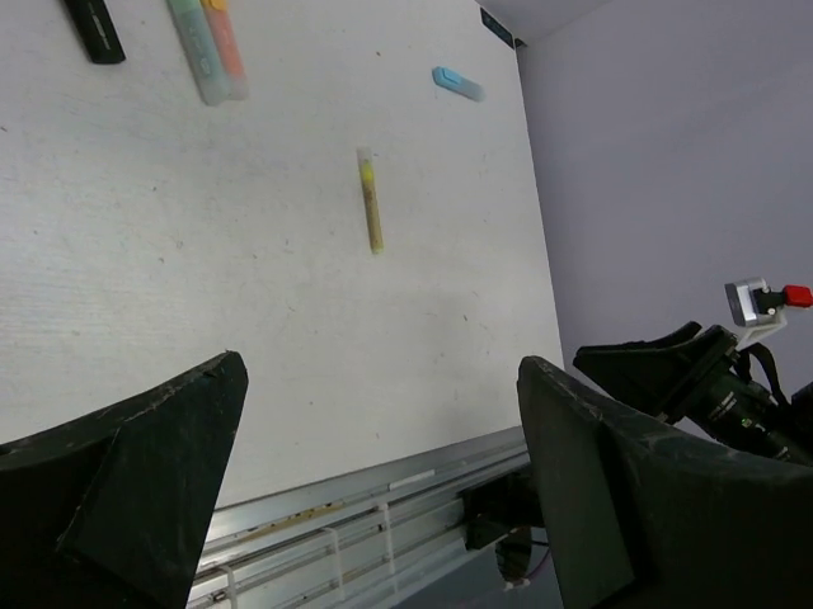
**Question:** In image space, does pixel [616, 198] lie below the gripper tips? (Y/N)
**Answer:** N

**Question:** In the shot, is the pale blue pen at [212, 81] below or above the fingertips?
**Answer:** Above

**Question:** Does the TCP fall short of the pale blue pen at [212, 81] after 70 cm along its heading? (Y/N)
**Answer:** N

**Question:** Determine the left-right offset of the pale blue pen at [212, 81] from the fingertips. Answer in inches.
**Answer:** Left by 6.1 in

